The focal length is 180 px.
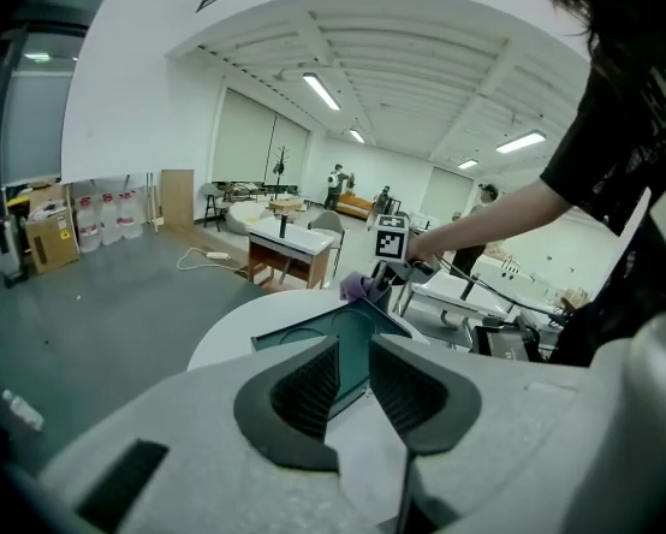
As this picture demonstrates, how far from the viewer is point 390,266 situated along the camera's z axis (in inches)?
13.75

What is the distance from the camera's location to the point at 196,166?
2442 mm

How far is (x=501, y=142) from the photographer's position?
79.03 inches

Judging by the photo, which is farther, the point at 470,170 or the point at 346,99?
the point at 470,170

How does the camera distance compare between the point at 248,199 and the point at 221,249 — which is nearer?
the point at 221,249

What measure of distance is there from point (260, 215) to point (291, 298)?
3363 mm

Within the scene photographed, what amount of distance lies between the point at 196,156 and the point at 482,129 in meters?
4.908

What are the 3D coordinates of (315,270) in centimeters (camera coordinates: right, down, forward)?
(-13.1, 2.3, 135.8)

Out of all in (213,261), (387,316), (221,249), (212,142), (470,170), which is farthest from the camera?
(470,170)

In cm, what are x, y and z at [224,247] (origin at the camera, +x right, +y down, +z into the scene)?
(-144.3, -23.6, 224.0)

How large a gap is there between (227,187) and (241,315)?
12.242 ft

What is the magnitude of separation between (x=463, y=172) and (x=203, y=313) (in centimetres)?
567.1

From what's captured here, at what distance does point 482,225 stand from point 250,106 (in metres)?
4.583

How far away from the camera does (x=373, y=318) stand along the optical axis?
0.356m

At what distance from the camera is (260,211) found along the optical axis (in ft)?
11.260

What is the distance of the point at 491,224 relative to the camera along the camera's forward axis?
0.245 metres

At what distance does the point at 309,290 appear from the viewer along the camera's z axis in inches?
20.42

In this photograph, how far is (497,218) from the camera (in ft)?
0.768

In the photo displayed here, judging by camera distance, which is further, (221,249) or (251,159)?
(251,159)

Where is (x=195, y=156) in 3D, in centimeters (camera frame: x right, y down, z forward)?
(-234.4, -173.9, 233.6)

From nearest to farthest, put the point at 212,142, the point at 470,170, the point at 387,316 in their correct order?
the point at 387,316 < the point at 212,142 < the point at 470,170

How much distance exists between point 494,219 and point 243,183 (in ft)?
14.297

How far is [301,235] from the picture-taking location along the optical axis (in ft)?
4.643
